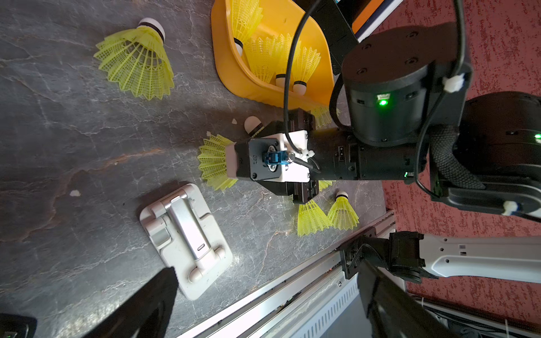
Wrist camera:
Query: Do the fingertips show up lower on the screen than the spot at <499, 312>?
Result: No
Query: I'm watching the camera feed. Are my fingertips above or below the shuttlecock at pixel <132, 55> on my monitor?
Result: Below
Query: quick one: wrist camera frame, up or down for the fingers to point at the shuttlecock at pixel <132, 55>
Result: Up
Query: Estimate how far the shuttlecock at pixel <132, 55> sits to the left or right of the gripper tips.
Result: 14.8 cm to the left
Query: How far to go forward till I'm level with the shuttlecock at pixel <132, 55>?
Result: 17.5 cm
